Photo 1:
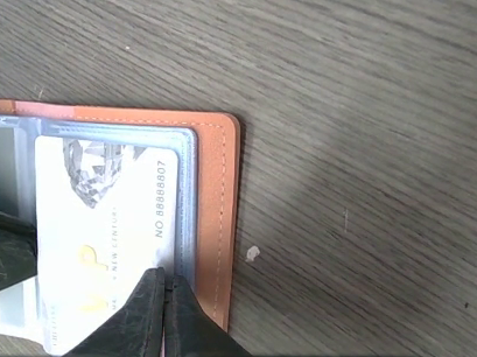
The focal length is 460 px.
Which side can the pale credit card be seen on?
left
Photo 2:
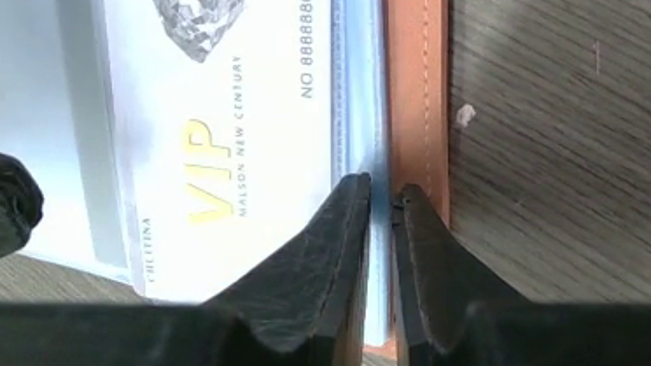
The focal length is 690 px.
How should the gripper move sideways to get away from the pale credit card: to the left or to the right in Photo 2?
right
